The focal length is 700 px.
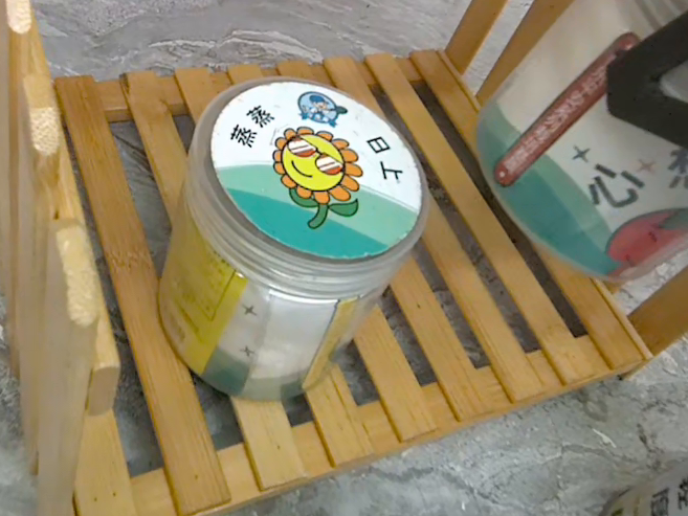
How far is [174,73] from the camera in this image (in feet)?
1.27

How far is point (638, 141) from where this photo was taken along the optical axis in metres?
0.22

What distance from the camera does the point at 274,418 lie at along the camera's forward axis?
27.5 centimetres

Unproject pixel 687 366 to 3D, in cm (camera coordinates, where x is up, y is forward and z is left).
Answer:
(-5.0, 39.8, -17.4)

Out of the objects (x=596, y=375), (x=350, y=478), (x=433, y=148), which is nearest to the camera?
(x=350, y=478)

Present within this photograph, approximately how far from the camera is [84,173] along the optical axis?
1.004ft

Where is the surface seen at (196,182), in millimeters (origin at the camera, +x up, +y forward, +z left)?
(23, 220, 48)

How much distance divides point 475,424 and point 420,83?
0.20m

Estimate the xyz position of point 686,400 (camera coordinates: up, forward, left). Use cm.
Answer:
(-6.4, 38.5, -16.7)

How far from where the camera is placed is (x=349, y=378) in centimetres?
31.7

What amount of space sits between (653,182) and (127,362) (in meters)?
0.20

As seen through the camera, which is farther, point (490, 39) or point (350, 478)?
point (490, 39)

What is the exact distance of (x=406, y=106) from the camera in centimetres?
40.3

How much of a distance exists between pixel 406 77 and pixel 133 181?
178mm

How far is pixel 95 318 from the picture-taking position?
0.389ft

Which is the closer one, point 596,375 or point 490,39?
point 596,375

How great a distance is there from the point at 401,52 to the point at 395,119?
2.95 inches

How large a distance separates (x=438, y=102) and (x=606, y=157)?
0.22 m

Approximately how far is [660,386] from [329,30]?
0.880ft

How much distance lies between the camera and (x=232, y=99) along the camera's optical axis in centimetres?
23.7

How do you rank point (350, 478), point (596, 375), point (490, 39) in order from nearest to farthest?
point (350, 478) < point (596, 375) < point (490, 39)

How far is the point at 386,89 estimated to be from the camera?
40.7 cm
